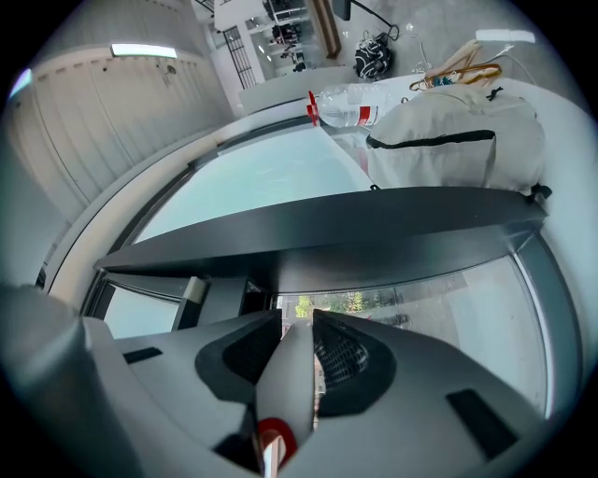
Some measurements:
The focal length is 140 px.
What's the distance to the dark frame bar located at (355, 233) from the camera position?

11.8 cm.

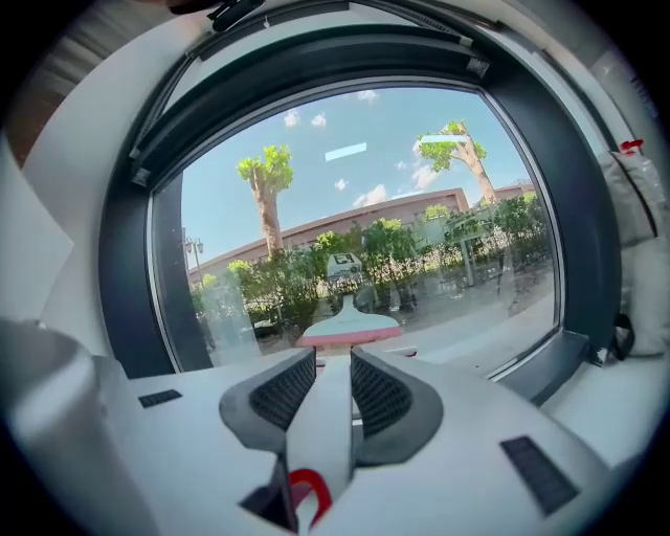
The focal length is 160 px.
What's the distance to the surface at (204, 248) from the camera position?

28.9 cm.

